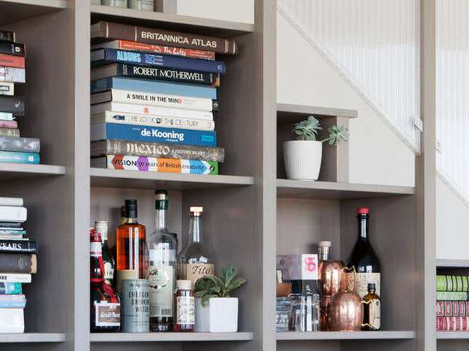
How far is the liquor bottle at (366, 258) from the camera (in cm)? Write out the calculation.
Endpoints: (361, 207), (380, 295)
Real size ≈ 25.2 cm
Size in the image = sqrt((380 - 361)^2 + (295 - 207)^2) = 90 px
Focal length ≈ 1360 px
Depth = focal length * real size / size in the image = 1360 * 25.2 / 90 = 380.8 cm
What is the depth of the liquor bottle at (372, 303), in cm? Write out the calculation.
Endpoints: (372, 282), (371, 330)
Real size ≈ 13.1 cm
Size in the image = sqrt((372 - 371)^2 + (330 - 282)^2) = 48 px
Depth = focal length * real size / size in the image = 1360 * 13.1 / 48 = 371.2 cm
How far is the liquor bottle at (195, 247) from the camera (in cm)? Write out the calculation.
Endpoints: (194, 206), (194, 285)
Real size ≈ 20.2 cm
Size in the image = 285 - 206 = 79 px
Depth = focal length * real size / size in the image = 1360 * 20.2 / 79 = 347.7 cm
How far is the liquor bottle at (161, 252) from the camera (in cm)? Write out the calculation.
Endpoints: (163, 190), (163, 332)
Real size ≈ 34.9 cm
Size in the image = 332 - 190 = 142 px
Depth = focal length * real size / size in the image = 1360 * 34.9 / 142 = 334.3 cm
